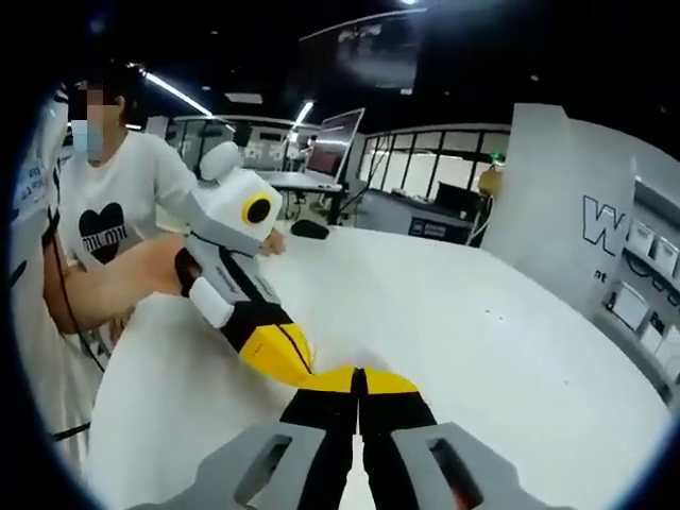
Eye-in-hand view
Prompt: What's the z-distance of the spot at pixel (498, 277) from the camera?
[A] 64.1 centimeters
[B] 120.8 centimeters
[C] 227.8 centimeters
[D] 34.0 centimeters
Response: A

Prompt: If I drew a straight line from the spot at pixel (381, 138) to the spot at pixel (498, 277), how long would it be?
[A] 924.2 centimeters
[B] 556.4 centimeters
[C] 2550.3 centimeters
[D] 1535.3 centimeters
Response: B

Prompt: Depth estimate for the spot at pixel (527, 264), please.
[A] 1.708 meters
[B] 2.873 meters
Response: A

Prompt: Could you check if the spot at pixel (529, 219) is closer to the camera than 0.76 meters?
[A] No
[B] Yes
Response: A

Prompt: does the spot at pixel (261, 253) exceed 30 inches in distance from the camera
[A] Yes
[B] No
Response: B

